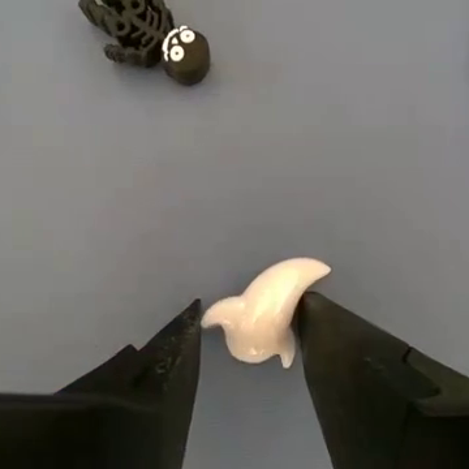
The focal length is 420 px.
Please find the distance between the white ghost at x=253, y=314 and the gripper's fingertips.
1 cm
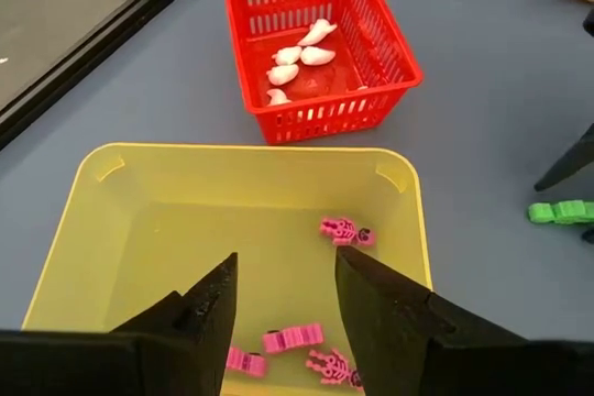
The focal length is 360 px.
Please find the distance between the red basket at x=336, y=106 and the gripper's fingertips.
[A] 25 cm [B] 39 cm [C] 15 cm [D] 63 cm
C
